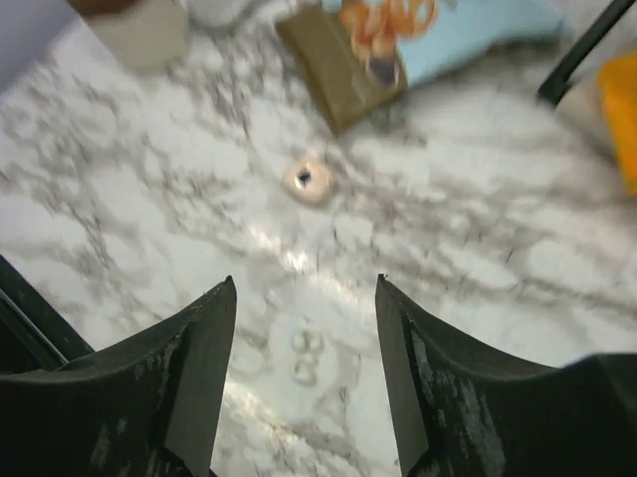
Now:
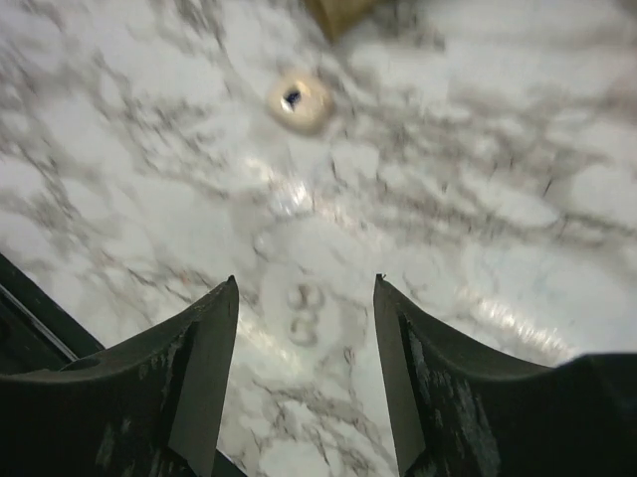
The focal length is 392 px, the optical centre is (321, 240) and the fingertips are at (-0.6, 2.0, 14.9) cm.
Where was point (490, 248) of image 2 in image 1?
[463, 305]
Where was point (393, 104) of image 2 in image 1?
[385, 186]
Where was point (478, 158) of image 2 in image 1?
[453, 231]
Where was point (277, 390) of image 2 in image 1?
[279, 425]
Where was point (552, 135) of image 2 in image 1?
[511, 215]
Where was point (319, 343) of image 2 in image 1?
[318, 383]
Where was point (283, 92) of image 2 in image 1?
[296, 172]
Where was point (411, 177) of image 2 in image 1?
[399, 244]
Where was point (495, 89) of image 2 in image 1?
[465, 178]
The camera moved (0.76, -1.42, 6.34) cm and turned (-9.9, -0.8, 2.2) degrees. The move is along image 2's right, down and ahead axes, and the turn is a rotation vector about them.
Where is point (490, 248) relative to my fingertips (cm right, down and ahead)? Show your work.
Same point in image 1: (463, 305)
Lens distortion: small
With the camera's turn undone = (463, 305) rotated by (9.9, 0.8, -2.2) degrees = (469, 231)
Shift in x = 469 − 490 = -21 px
Pixels from centre = 469 − 321 = 148 px
Depth = (focal length × move right − pixels from centre × move ahead) / shift = (392 × 0.76 − 148 × 6.34) / (-21) = (297.92 − 938.32) / (-21) = -640.4 / (-21) = 30.5 cm
Right of the camera = (x − centre x) × depth / focal length = (490 − 321) × 30.5 / 392 = 13.1 cm
Down from the camera = (y − centre y) × depth / focal length = (248 − 240) × 30.5 / 392 = 0.6 cm
From the fingertips = (right, down, depth) − fingertips = (13.1, 0.6, 30.5) − (-0.6, 2.0, 14.9) = (13.7, -1.4, 15.6) cm
If I closed now, would that point be between the fingertips? no
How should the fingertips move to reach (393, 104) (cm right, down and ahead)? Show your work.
Same point in image 1: (385, 186)
Lens distortion: small
With the camera's turn undone = (385, 186) rotated by (9.9, 0.8, -2.2) degrees = (390, 112)
Shift in y = 112 − 104 = 8 px, too small to triangulate
Depth ≈ 32.9 cm
Right of the camera = (x − centre x) × depth / focal length = (393 − 321) × 32.9 / 392 = 6.0 cm
Down from the camera = (y − centre y) × depth / focal length = (104 − 240) × 32.9 / 392 = -11.4 cm
From the fingertips = (right, down, depth) − fingertips = (6.0, -11.4, 32.9) − (-0.6, 2.0, 14.9) = (6.6, -13.4, 18.0) cm
If I closed now, would that point be between the fingertips? no
